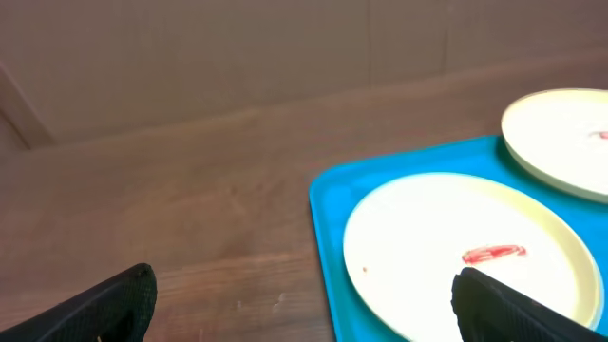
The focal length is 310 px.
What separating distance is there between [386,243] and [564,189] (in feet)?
0.598

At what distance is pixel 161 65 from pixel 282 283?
0.459 m

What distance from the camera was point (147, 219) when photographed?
374 mm

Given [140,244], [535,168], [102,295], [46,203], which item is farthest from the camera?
[46,203]

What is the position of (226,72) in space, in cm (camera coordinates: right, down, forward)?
(-14.6, -18.2, 56.3)

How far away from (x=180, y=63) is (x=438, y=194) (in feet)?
1.563

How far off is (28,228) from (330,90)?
507 mm

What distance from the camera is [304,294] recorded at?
0.266m

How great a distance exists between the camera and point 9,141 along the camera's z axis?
593 mm

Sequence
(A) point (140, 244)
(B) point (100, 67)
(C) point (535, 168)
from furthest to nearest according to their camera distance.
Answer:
(B) point (100, 67), (A) point (140, 244), (C) point (535, 168)

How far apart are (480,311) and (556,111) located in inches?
16.61

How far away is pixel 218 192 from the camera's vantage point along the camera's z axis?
15.58 inches

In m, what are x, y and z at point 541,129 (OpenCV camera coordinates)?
(0.282, -0.051, 0.367)

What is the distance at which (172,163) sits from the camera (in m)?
0.469

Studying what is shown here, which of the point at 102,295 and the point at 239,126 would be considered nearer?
the point at 102,295

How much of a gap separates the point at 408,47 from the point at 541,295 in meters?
0.471

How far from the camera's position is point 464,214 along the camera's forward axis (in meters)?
0.296

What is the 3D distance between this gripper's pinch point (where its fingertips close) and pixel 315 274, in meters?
0.193

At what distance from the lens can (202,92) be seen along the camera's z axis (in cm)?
57.9

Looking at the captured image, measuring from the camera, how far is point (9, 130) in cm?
58.6

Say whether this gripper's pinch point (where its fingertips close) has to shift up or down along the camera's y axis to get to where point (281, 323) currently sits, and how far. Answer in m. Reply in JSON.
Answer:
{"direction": "down", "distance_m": 0.088}

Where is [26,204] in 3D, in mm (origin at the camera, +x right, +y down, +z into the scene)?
(-403, 47, 439)

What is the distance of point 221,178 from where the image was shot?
0.420m

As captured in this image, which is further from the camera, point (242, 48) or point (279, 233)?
point (242, 48)

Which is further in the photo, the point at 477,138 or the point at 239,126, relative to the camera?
the point at 239,126

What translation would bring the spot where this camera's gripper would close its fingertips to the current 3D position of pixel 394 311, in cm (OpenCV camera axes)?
(6.9, 7.4, 14.2)

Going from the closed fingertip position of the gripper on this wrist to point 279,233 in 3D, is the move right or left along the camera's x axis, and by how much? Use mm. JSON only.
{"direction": "left", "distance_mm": 27}
